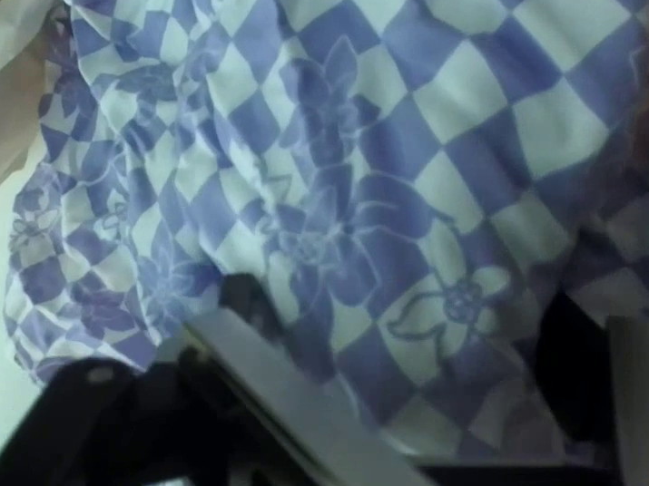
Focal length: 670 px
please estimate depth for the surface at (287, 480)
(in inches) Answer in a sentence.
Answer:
Relative to the camera, the surface at (287, 480) sits at a depth of 3.5 in.
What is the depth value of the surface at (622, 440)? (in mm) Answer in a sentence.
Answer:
Seen from the camera, the surface at (622, 440) lies at a depth of 97 mm.
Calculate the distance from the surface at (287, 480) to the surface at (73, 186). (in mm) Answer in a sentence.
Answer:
The segment joining the surface at (287, 480) and the surface at (73, 186) has a length of 168 mm.
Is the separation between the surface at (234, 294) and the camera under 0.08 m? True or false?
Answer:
false
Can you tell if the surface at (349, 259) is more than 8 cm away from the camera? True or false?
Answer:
true
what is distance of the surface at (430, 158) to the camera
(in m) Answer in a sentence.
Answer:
The depth of the surface at (430, 158) is 0.130 m.
